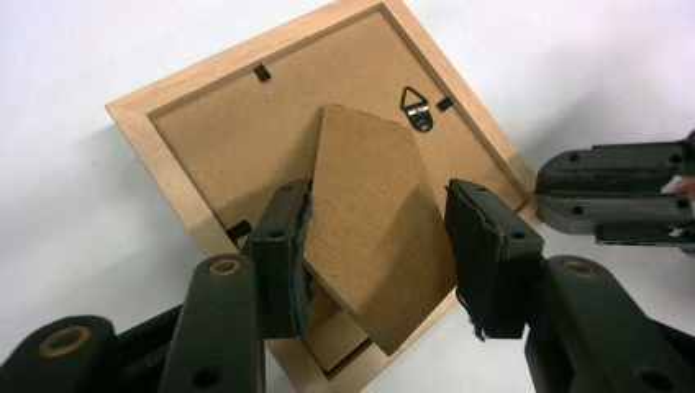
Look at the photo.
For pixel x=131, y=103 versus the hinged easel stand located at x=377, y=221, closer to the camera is the hinged easel stand located at x=377, y=221.
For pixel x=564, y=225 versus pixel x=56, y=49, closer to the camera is pixel x=564, y=225.
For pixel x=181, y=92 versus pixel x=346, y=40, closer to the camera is pixel x=181, y=92.
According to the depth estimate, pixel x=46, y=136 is 13.7 centimeters from the camera.
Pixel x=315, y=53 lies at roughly 14.0 centimeters from the camera.
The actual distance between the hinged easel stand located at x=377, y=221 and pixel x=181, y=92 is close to 8.4 centimeters.
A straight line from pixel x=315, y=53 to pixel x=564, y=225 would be 11.3 centimeters long.
